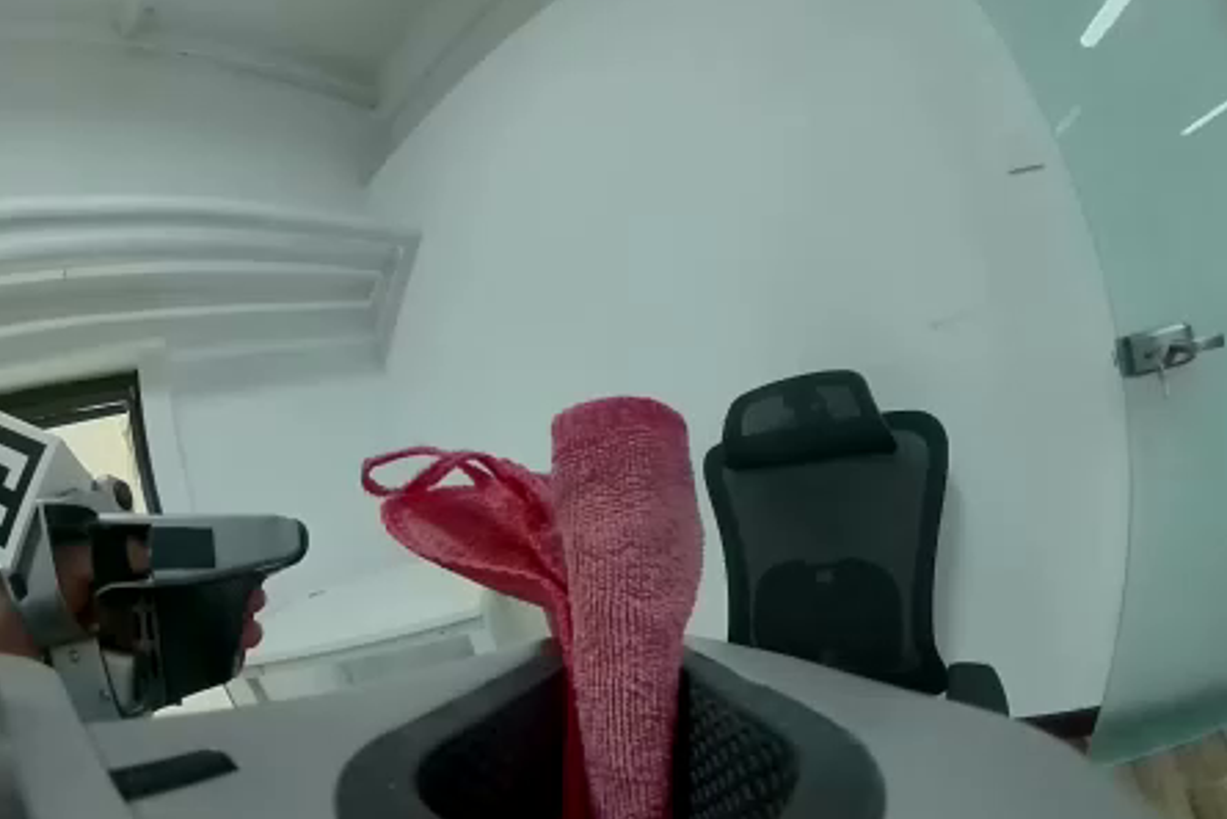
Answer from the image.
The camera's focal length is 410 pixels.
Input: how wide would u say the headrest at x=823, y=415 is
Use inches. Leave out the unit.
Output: 6.9
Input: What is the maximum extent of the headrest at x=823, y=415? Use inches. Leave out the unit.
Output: 12.4
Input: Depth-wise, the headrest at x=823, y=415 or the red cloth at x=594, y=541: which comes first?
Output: red cloth
